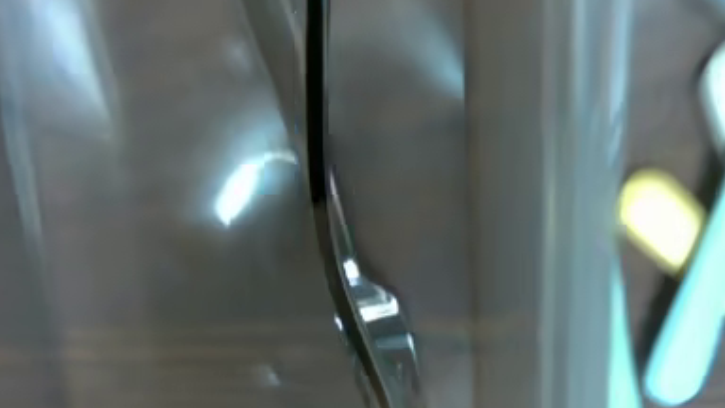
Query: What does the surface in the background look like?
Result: It is a brownish-grey surface with some blurry streaks and bright reflections.
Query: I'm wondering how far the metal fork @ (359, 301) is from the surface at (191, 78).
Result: about 9.9 centimeters
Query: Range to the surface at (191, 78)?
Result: about 22.1 centimeters
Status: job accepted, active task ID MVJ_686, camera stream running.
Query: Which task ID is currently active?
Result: MVJ_686
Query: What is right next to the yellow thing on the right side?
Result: A light blue, rounded-end object
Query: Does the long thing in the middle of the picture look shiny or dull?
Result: It looks shiny, with bright highlights near its lower end.
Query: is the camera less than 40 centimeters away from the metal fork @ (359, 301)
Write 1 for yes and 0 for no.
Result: 1
